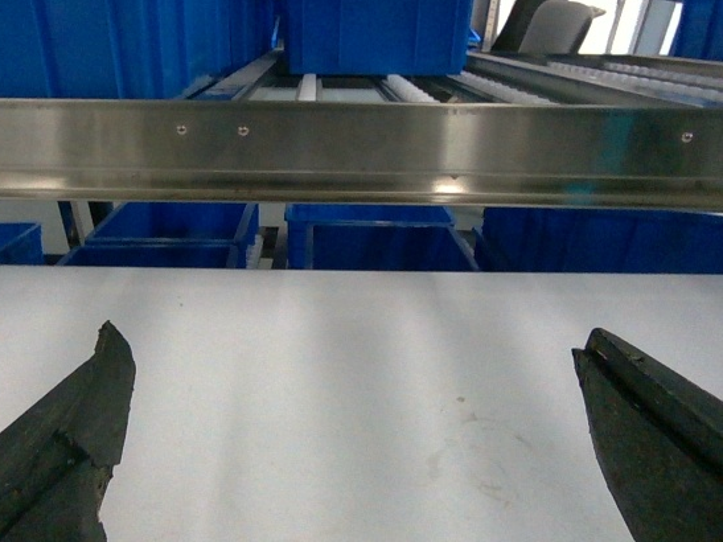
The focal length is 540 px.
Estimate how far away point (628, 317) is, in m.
0.529
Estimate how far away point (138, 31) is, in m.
0.475
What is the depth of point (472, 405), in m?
0.425
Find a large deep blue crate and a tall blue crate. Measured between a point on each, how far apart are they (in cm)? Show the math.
Large deep blue crate: at (430, 3), depth: about 90.9 cm
Tall blue crate: at (331, 237), depth: about 125.1 cm
Gap in the image plane: about 43.0 cm
Depth gap = 125.1 - 90.9 = 34.2 cm
Straight-line distance = sqrt(gap in the image plane^2 + depth gap^2) = sqrt(43.0^2 + 34.2^2) = 54.9 cm
